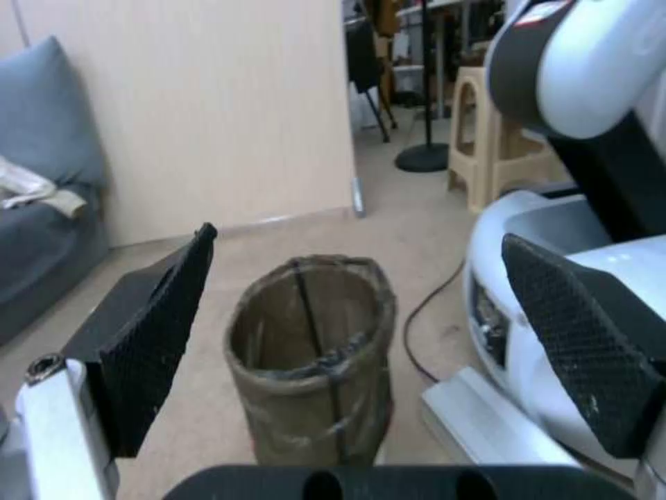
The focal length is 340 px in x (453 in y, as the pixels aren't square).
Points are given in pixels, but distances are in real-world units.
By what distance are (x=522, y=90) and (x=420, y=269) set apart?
608mm

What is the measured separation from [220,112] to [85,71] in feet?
1.813

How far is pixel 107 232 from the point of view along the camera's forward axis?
155.3 cm

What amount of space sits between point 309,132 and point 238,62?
13.98 inches

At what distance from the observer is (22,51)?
1.327 meters

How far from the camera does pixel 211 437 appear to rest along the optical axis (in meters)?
0.671

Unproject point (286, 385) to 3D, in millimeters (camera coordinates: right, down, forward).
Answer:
(-53, 112, 369)

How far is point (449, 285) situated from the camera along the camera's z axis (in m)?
0.966

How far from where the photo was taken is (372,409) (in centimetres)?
43.4

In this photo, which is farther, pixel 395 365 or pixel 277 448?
pixel 395 365

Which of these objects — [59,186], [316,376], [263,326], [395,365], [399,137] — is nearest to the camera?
[316,376]

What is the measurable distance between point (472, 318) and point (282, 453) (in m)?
0.482

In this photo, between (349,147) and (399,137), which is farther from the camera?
(399,137)

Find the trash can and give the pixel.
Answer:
[311,362]

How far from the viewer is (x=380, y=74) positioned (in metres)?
2.619

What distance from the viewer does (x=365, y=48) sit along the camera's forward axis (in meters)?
2.439

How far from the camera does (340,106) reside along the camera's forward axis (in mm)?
1438

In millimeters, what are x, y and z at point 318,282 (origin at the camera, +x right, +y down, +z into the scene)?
(-30, 42, 594)
